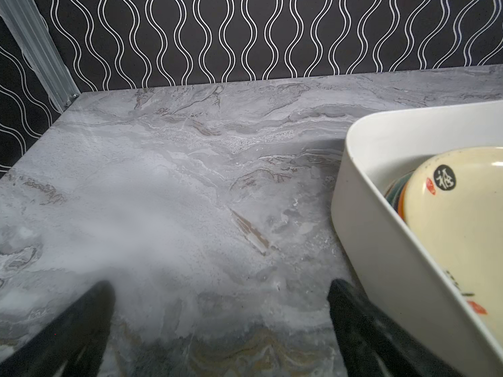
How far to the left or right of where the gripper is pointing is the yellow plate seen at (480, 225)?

19.7 cm right

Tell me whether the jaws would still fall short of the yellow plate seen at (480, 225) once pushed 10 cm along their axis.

Nope

